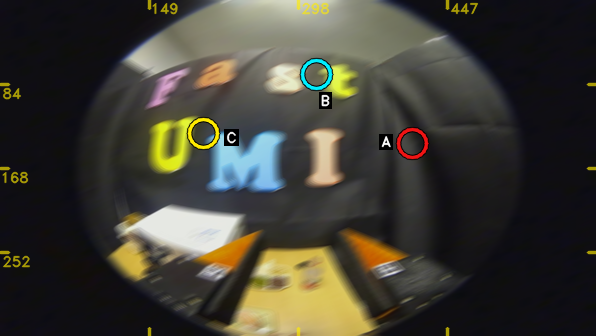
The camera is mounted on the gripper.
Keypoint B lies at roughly 0.71m from the camera.
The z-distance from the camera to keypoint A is 0.61m.
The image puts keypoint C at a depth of 0.60m.
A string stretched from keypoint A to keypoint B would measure 0.70m.
